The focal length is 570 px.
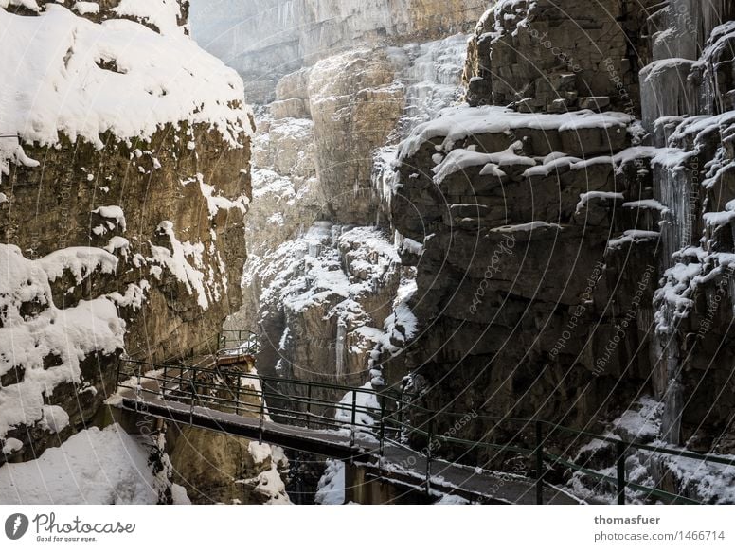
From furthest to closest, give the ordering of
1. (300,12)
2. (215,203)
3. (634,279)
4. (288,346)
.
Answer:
(300,12) → (288,346) → (215,203) → (634,279)

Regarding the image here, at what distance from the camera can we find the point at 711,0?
9.16 m

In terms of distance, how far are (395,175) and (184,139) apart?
4881 millimetres

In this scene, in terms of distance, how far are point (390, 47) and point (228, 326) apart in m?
23.4

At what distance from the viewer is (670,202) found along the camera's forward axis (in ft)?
30.7

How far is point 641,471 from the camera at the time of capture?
8529 millimetres

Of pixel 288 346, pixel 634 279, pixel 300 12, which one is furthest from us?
pixel 300 12

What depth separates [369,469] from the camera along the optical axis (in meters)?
7.42

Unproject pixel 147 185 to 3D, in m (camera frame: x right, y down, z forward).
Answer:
(-4.54, -1.87, 11.79)

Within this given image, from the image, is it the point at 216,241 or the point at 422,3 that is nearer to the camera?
the point at 216,241

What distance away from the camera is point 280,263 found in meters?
40.9

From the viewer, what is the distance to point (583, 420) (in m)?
10.5

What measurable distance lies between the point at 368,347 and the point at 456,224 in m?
20.2

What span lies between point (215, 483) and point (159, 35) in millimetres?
11013

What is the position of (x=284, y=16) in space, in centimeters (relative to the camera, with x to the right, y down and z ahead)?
(-674, -2104, 4647)

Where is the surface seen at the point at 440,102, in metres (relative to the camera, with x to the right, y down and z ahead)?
(4.48, -10.56, 34.99)

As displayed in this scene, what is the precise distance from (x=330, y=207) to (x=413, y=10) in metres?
15.2

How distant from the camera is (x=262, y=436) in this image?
8.66 metres

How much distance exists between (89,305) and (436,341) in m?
6.81

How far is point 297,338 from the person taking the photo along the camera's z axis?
3529 cm

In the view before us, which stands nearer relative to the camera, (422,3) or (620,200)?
(620,200)

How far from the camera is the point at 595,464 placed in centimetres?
969

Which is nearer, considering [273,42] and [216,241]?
[216,241]
